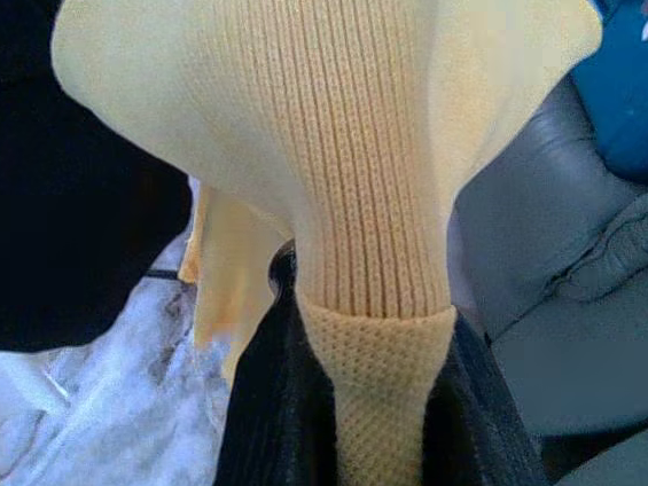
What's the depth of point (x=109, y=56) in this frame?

Roughly 9.0 centimeters.

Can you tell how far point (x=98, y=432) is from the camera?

Roughly 80.7 centimeters.

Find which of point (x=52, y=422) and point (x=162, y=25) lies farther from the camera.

Point (x=52, y=422).

